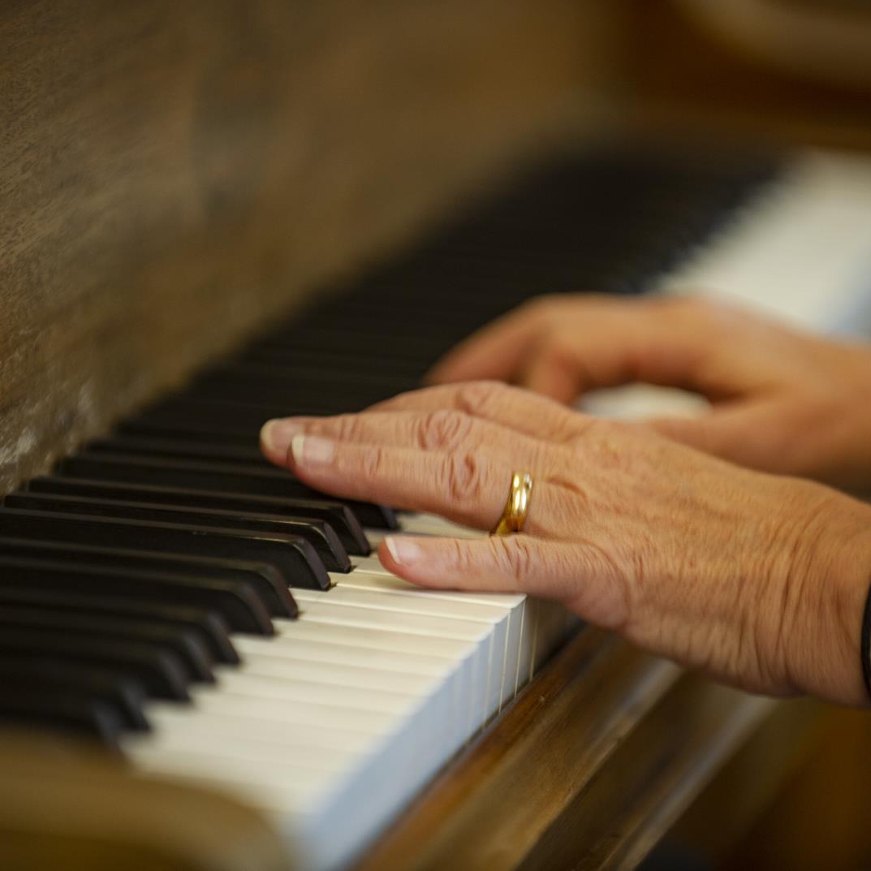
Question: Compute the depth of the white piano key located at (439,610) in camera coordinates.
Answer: 0.554 meters

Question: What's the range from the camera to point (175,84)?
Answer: 0.712 meters

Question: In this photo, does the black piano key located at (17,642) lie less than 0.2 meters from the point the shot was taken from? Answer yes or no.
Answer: no

